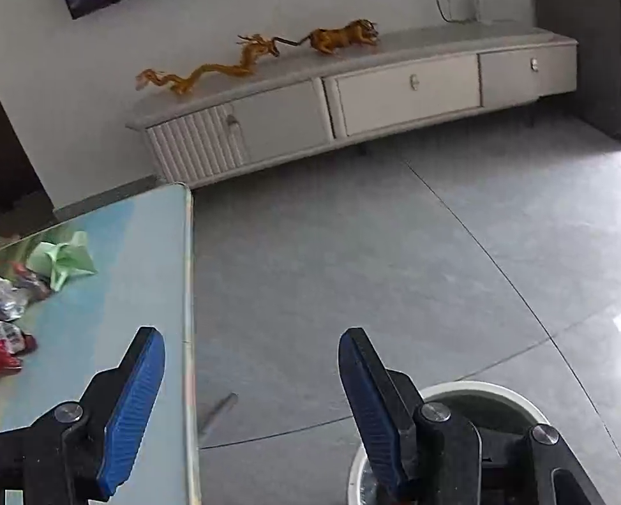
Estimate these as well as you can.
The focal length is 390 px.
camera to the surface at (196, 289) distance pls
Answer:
~42 inches
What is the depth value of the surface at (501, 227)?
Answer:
~41 inches
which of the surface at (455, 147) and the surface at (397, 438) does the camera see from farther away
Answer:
the surface at (455, 147)
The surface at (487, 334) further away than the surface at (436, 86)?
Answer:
no
